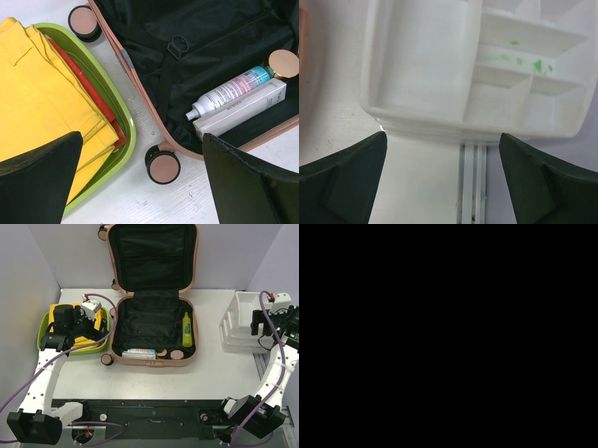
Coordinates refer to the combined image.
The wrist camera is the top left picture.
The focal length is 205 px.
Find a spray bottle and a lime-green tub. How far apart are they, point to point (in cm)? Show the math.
Spray bottle: pixel (232, 89), depth ≈ 34.8 cm
Lime-green tub: pixel (126, 125), depth ≈ 32.4 cm
Difference in the image plane ≈ 18.8 cm
Depth difference = 34.8 - 32.4 = 2.4 cm
Straight-line distance = √(difference in the image plane² + depth difference²) = √(18.8² + 2.4²) = 19.0 cm
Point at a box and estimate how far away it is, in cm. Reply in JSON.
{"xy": [242, 110], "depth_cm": 32.4}
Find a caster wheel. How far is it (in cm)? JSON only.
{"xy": [163, 167], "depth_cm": 32.7}
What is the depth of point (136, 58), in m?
0.39
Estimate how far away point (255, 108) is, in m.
0.33
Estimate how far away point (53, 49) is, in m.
0.31
